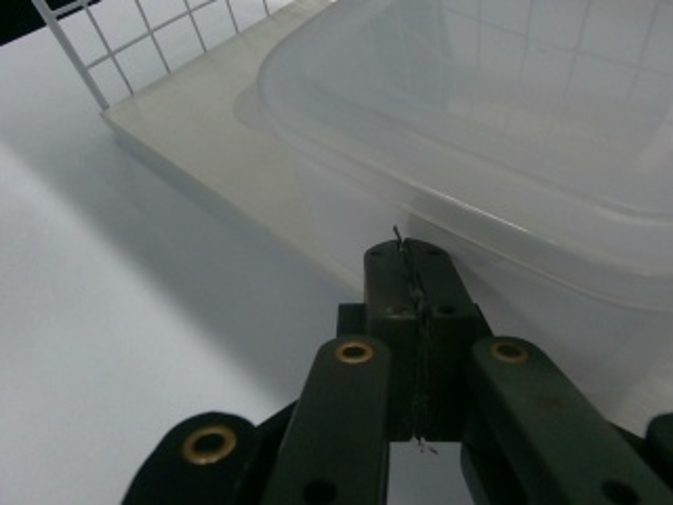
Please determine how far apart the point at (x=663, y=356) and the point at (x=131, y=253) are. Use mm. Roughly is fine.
195 millimetres
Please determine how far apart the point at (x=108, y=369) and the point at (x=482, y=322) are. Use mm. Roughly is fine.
139 millimetres
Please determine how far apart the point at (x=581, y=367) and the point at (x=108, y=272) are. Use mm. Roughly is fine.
177 millimetres
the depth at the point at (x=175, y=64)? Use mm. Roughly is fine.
291 millimetres
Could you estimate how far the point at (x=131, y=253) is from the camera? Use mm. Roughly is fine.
198 millimetres
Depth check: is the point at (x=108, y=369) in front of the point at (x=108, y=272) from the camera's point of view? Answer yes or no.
yes
